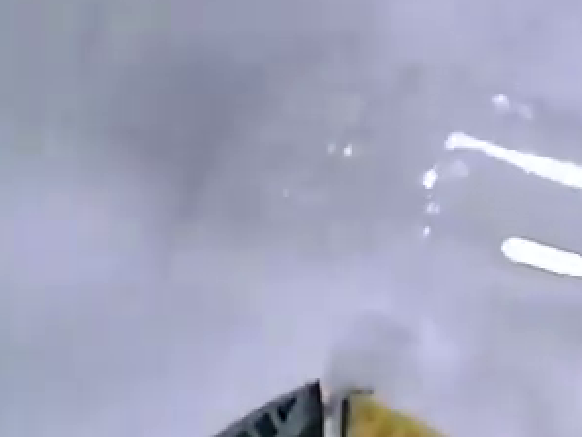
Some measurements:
need distance the spot at column 543, row 24 to the spot at column 404, row 81
Report lengths in centimetres.
=> 2.6 cm
What's the camera depth reading for the spot at column 345, row 270 in centimetres?
=> 15.7 cm
Distance of the spot at column 404, row 81 from the lens in centimetres?
=> 14.8 cm
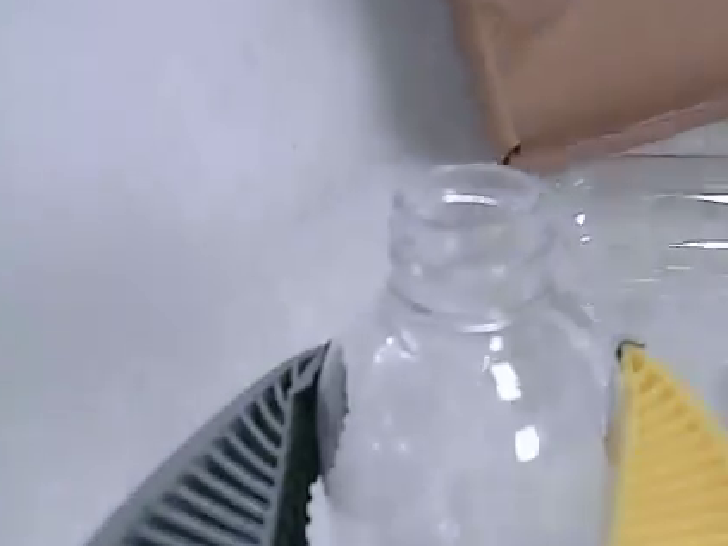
need distance the spot at column 634, row 226 to the spot at column 35, row 71
Report lengths in centimetres.
=> 21.3 cm
What's the camera depth reading for the spot at column 160, row 309 in centimetres?
=> 27.7 cm
Distance of the spot at column 727, row 66 from the lens in centimetres?
=> 25.8 cm
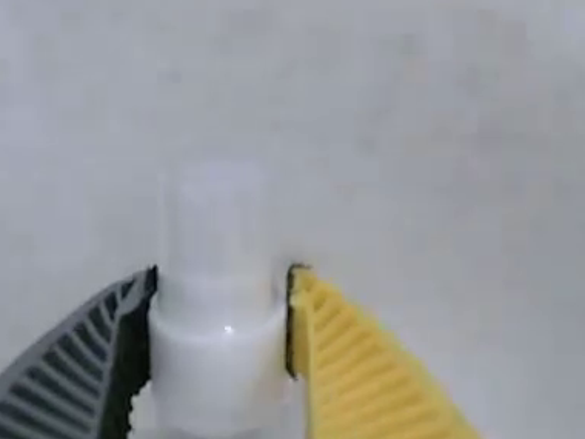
need distance the spot at column 479, row 53 to the spot at column 200, row 281
Report lengths in centimetres.
=> 7.3 cm
What's the camera depth reading for the spot at column 282, row 173 in centimetres?
=> 14.9 cm
Distance of the spot at column 3, row 244 from the lens in centimetres?
=> 16.2 cm
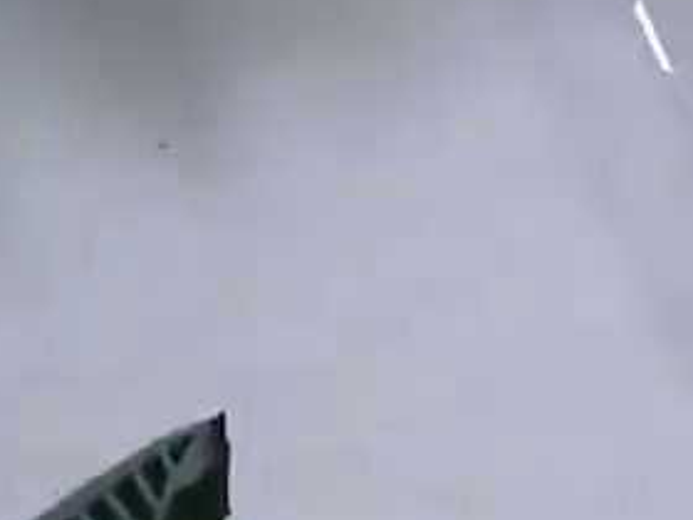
need distance the spot at column 28, row 496 to the spot at column 179, row 50
Report lengths in centimetres.
=> 7.0 cm
What's the camera depth reading for the spot at column 95, row 318 in centimetres?
=> 15.8 cm
Distance of the spot at column 560, row 362 from the lens in centimetres?
=> 18.4 cm
